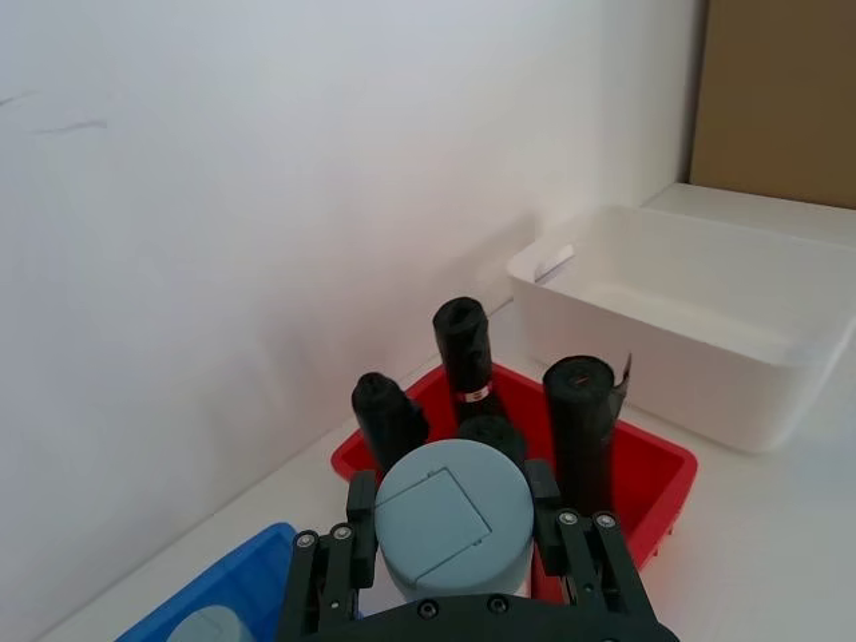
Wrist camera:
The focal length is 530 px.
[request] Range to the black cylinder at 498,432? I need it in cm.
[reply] 31.2
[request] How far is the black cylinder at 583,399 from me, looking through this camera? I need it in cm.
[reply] 32.8
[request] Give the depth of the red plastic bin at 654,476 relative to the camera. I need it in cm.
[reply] 40.6
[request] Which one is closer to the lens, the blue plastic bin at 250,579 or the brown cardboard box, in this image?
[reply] blue plastic bin
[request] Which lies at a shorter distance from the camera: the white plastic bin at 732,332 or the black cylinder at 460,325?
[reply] black cylinder
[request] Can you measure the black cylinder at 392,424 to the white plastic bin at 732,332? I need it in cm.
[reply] 42.1
